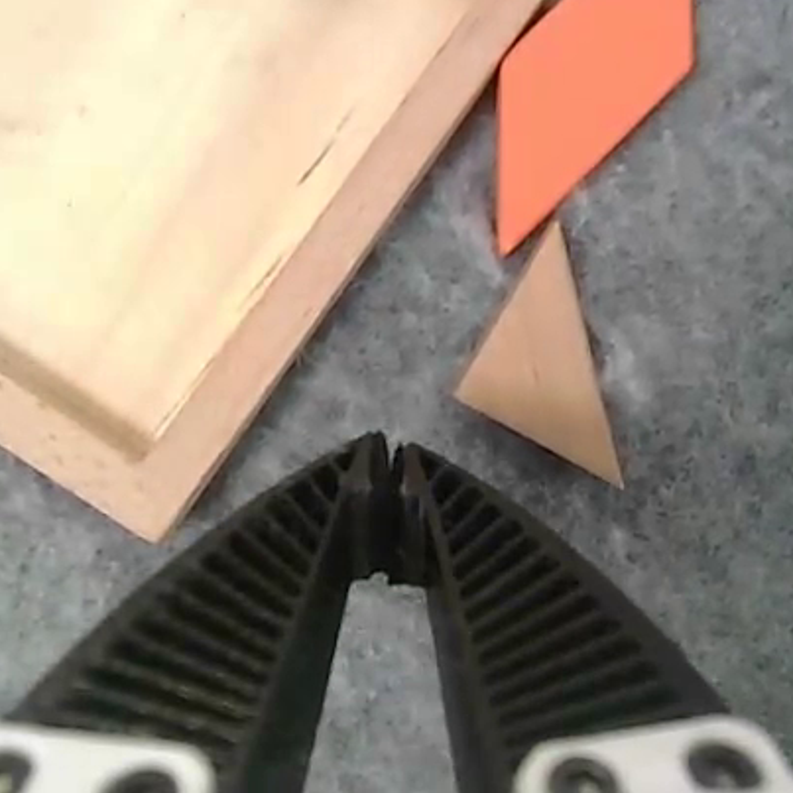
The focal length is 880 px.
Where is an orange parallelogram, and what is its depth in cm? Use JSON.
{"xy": [595, 60], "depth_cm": 15.6}
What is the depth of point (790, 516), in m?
0.16
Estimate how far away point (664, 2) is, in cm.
15.7
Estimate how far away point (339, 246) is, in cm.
15.0
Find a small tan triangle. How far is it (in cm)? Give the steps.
Position in the image: (548, 365)
Opposite edges: (456, 385), (590, 353)
Apparent span = sqrt((590 - 456)^2 + (385 - 353)^2) = 138 px
Actual span ≈ 2.4 cm
Distance = focal length * actual span / apparent span = 880 * 2.4 / 138 = 15.3 cm
